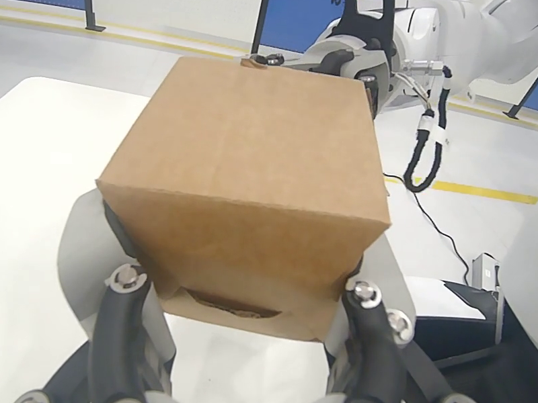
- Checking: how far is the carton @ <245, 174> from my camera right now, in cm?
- 8.7 cm.
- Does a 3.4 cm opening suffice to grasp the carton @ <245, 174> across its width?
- Nope.
